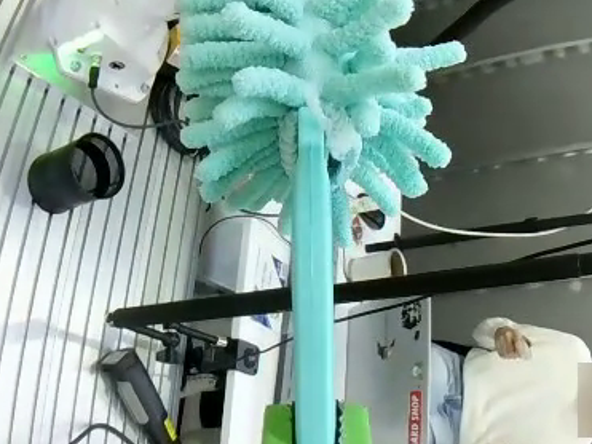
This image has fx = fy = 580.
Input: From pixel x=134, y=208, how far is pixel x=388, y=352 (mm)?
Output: 495
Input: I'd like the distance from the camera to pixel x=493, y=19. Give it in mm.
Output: 2831
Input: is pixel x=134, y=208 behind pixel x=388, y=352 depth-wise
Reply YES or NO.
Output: NO
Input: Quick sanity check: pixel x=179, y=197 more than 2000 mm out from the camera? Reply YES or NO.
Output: NO
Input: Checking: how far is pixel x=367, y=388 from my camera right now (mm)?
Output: 995
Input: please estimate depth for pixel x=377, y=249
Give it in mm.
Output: 1219
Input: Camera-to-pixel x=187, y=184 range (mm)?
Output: 960
